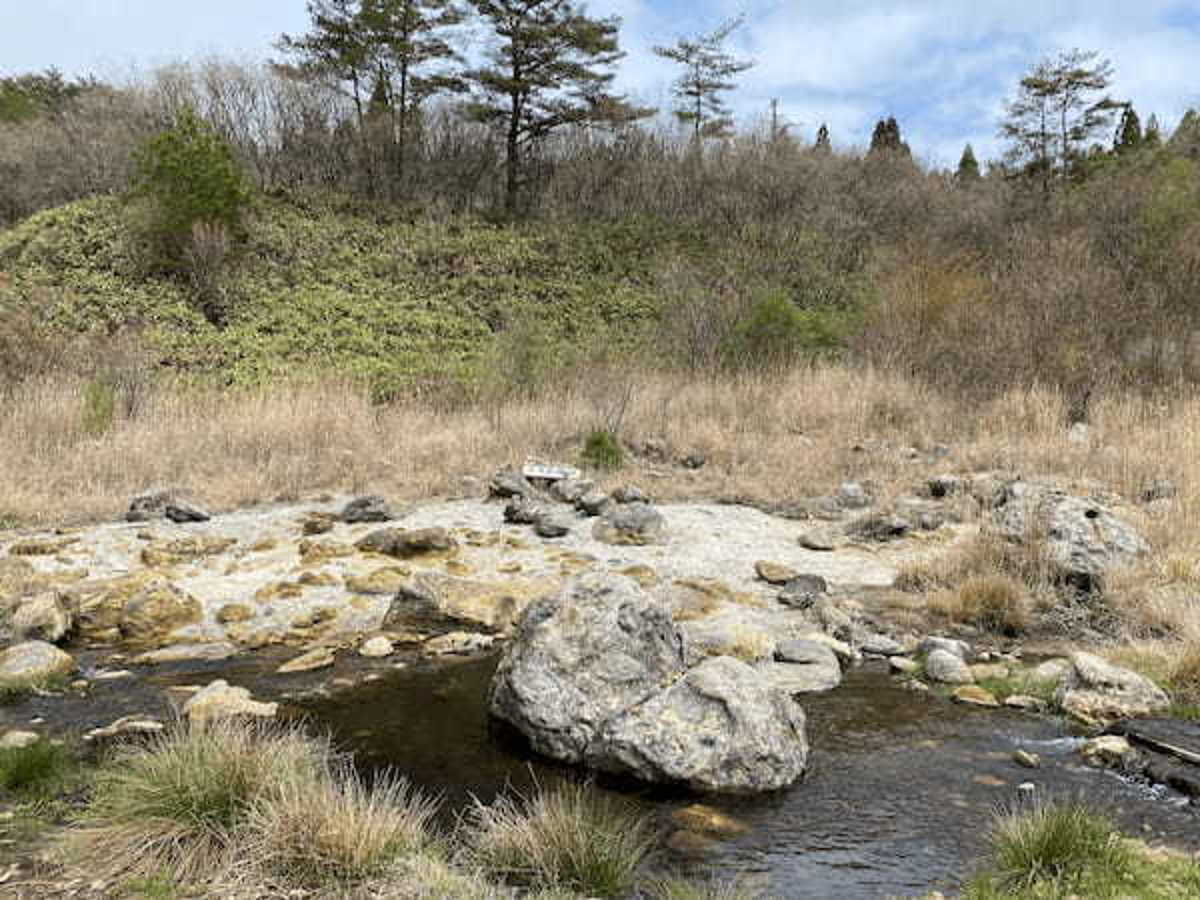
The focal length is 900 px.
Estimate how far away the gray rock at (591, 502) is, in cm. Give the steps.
Opposite edges: (575, 504), (610, 504)
Real size ≈ 34.0 cm
Apparent size = 610 - 575 = 35 px
Distance = focal length × real size / apparent size = 900 × 34.0 / 35 = 874.3 cm
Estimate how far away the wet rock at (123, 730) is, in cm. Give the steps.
Opposite edges: (82, 739), (164, 723)
Real size ≈ 38.3 cm
Apparent size = √((164 - 82)² + (739 - 723)²) = 84 px
Distance = focal length × real size / apparent size = 900 × 38.3 / 84 = 410.4 cm
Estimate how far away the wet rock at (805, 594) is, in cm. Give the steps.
Opposite edges: (778, 592), (827, 592)
Real size ≈ 35.9 cm
Apparent size = 827 - 778 = 49 px
Distance = focal length × real size / apparent size = 900 × 35.9 / 49 = 659.4 cm
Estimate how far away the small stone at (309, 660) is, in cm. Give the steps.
Opposite edges: (276, 670), (336, 655)
Real size ≈ 35.7 cm
Apparent size = √((336 - 276)² + (670 - 655)²) = 62 px
Distance = focal length × real size / apparent size = 900 × 35.7 / 62 = 518.2 cm
